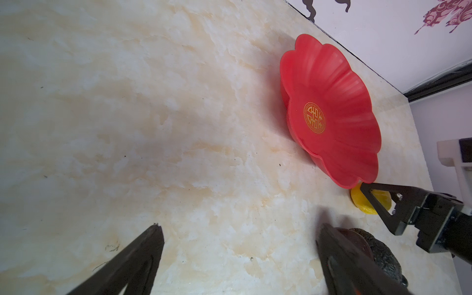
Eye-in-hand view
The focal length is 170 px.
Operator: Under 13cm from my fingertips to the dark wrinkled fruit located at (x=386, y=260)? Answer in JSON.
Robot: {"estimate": false}
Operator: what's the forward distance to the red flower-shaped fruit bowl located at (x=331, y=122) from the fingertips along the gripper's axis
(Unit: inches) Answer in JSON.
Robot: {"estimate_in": 10.0}
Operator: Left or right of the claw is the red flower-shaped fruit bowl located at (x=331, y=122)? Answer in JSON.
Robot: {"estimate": "right"}
